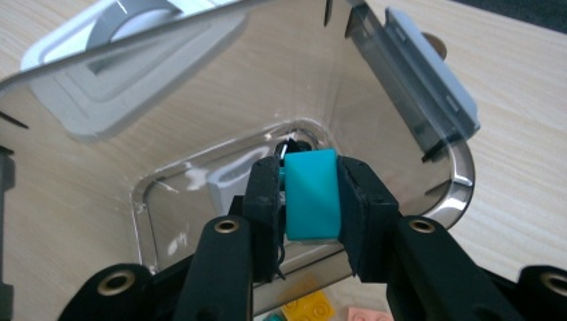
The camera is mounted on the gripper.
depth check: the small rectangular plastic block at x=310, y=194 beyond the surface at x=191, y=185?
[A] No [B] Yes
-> [A]
